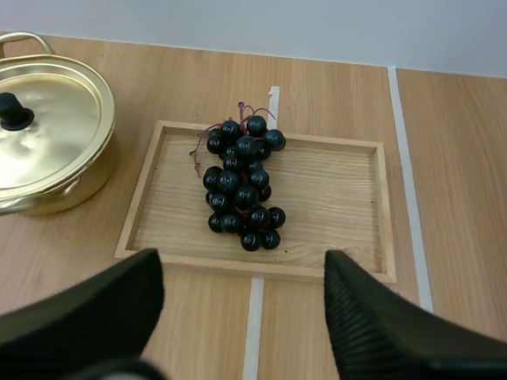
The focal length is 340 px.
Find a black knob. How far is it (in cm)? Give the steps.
Position in the image: (17, 117)
Opposite edges: (16, 97), (16, 130)
Size in the image = 130 − 97 = 33 px
Physical size ≈ 3.0 cm
Depth = focal length × physical size ÷ size in the image = 340 × 3.0 ÷ 33 = 30.9 cm
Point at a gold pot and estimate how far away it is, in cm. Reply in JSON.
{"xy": [57, 155], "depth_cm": 30.3}
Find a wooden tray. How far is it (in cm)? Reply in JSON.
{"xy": [329, 182], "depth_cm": 38.0}
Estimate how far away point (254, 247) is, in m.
0.315
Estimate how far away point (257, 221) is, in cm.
31.4
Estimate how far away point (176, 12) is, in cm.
43.4
